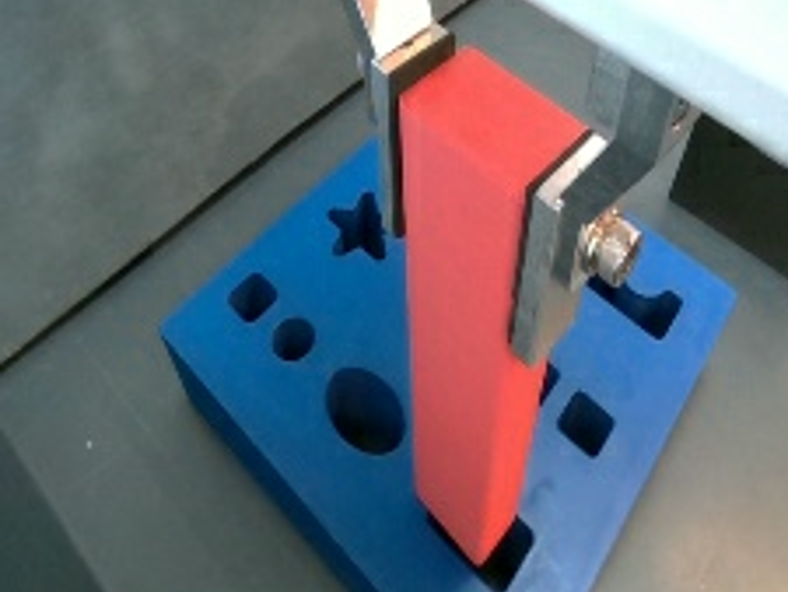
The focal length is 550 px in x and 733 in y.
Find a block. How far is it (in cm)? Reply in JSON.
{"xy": [474, 134], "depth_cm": 12.1}
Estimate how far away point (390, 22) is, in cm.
12.8
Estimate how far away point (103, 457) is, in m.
0.305
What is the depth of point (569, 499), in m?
0.249
